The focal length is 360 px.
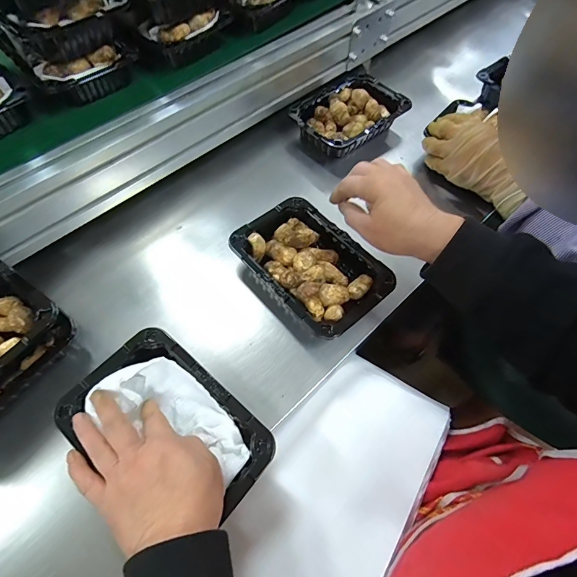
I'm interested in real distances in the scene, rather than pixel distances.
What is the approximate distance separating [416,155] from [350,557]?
1.824ft

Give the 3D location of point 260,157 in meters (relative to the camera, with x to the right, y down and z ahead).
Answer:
(-0.045, -0.214, 0.596)

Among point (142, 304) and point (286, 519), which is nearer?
point (286, 519)

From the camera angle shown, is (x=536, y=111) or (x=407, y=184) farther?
(x=536, y=111)

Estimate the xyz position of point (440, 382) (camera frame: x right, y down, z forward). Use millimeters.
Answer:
(400, 247, 958)

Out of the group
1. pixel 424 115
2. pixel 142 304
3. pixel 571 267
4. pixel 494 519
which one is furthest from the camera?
pixel 424 115

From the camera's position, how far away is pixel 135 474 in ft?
0.967

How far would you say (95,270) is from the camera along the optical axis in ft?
1.612

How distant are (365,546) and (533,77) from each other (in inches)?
28.76

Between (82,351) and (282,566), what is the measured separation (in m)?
0.311

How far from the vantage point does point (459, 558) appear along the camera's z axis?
0.680 ft

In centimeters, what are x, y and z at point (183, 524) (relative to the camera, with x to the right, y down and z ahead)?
(-7.8, 17.7, 27.2)

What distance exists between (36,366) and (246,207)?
1.207 ft

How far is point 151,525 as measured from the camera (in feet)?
0.898

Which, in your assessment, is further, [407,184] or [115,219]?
[115,219]

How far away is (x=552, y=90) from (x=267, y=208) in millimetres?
494

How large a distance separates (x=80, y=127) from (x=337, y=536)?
1.796ft

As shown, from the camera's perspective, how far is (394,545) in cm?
34.6

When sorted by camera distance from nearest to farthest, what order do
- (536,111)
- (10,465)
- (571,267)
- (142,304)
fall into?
(571,267) < (10,465) < (142,304) < (536,111)

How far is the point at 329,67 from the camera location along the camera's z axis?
0.631 m

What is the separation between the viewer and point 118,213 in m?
0.525

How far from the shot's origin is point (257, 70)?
511 mm

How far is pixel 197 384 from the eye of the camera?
0.371 m
